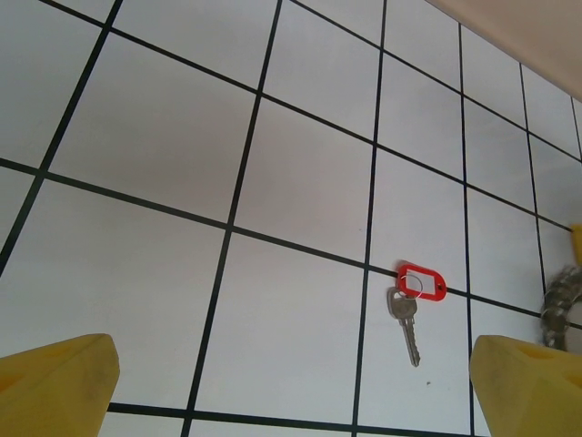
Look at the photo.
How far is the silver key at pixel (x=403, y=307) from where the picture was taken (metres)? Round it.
0.25 metres.

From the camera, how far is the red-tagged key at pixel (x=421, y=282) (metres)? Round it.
0.26 metres.

